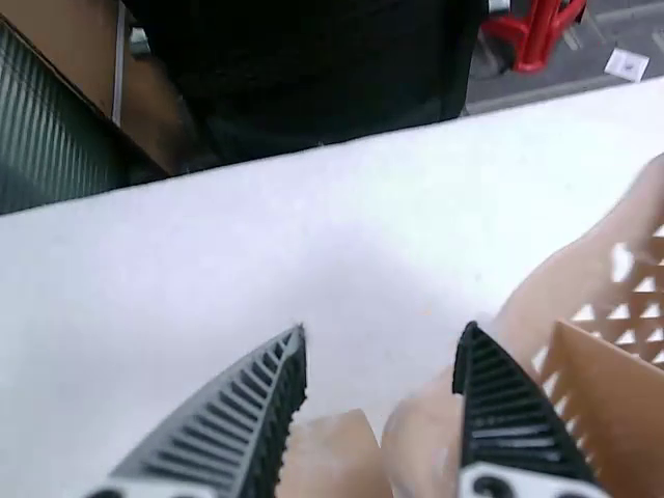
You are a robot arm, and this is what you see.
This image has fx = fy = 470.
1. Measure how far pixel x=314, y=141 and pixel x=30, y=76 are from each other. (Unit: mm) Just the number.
554
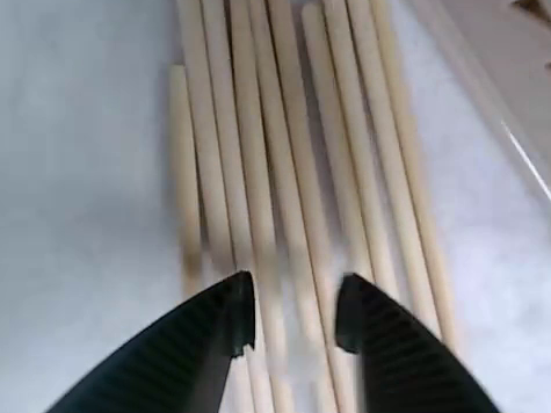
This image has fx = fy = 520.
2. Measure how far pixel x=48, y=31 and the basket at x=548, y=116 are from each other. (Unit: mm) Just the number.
116
